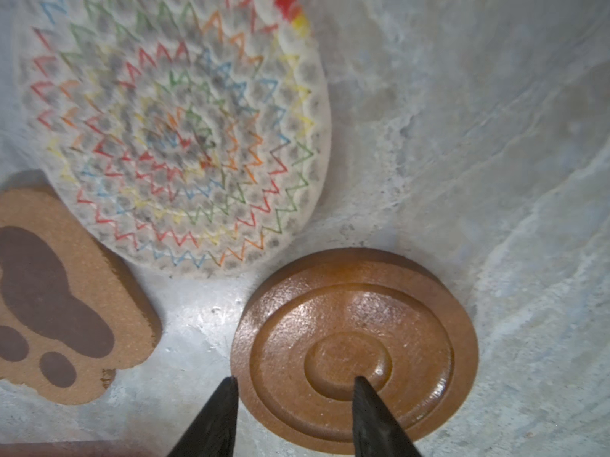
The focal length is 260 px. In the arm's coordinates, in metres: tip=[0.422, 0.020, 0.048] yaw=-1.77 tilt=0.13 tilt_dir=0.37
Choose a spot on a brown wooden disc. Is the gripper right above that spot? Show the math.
Brown wooden disc: at (352, 316)
Going straight down, the gripper lands at: (296, 341)
Offset right in the image ≈ 0.024 m
Offset up in the image ≈ 0.014 m
Image right, in the arm's axes = (cos(yaw), sin(yaw)) = (cos(-1.77), sin(-1.77)) = (-0.198, -0.980)
Image up, in the arm's axes = (-sin(yaw), cos(yaw)) = (0.980, -0.198)
Move = offset right · image right + offset up · image up = 0.024 · (-0.198, -0.980) + 0.014 · (0.980, -0.198) = (0.009, -0.026) m
Goal = tip + move = (0.422, 0.020) + (0.009, -0.026) = (0.431, -0.006) m
Distance to move = √(0.009² + (-0.026)²) = 0.028 m
Lined up (within 0.02 m)? 0.028 ≥ 0.02, so no
